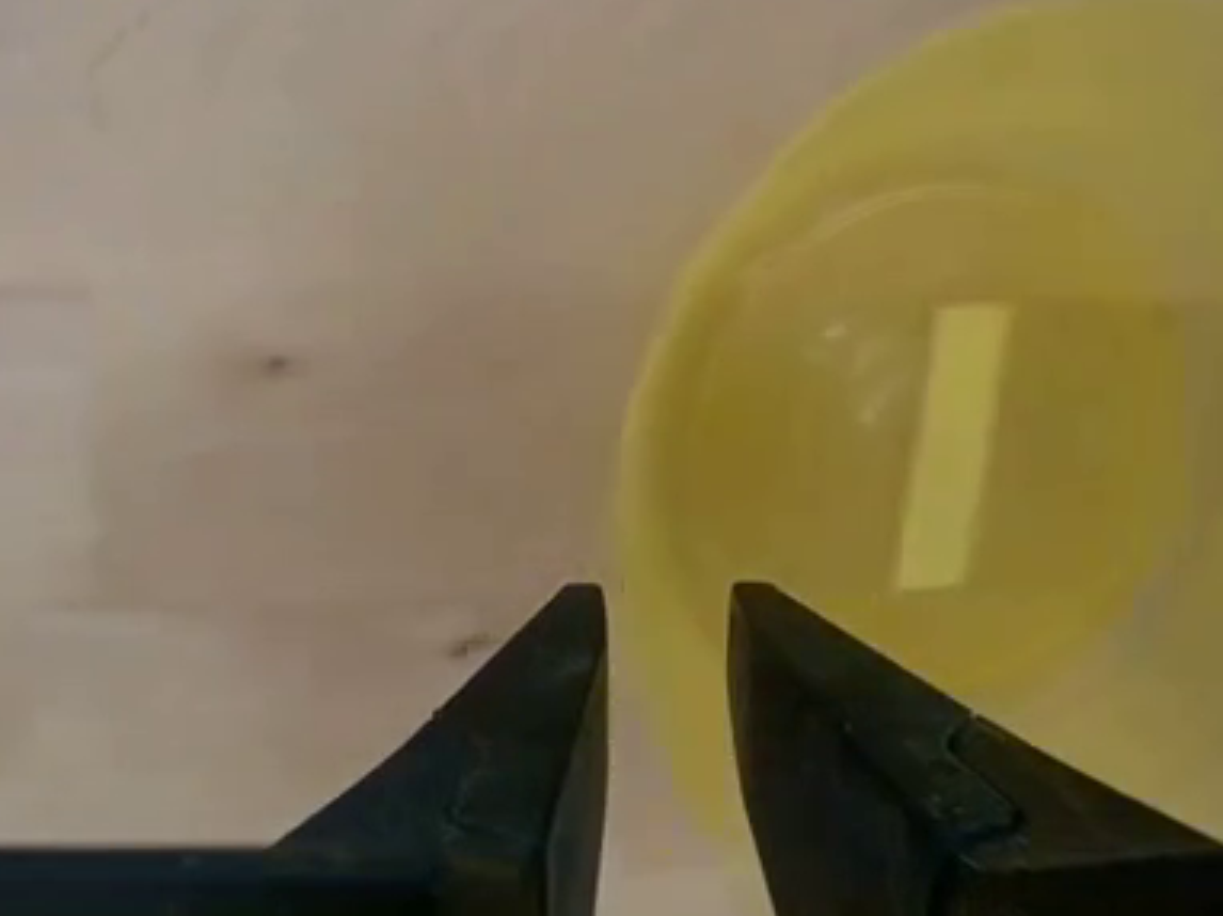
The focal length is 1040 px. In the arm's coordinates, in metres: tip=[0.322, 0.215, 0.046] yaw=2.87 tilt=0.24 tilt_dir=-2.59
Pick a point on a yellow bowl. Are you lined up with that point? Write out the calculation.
Yellow bowl: at (1099, 392)
Spot straight below the gripper: (597, 538)
Error right in the picture ≈ 0.080 m
Error up in the picture ≈ 0.020 m
Picture right, in the arm's axes = (cos(yaw), sin(yaw)) = (cos(2.87), sin(2.87)) = (-0.963, 0.268)
Picture up, in the arm's axes = (-sin(yaw), cos(yaw)) = (-0.268, -0.963)
Move = error right · picture right + error up · picture up = 0.080 · (-0.963, 0.268) + 0.020 · (-0.268, -0.963) = (-0.082, 0.002) m
New position = tip + move = (0.322, 0.215) + (-0.082, 0.002) = (0.240, 0.217) m
Distance to move = √((-0.082)² + 0.002²) = 0.082 m
Lined up (within 0.02 m)? 0.082 ≥ 0.02, so no
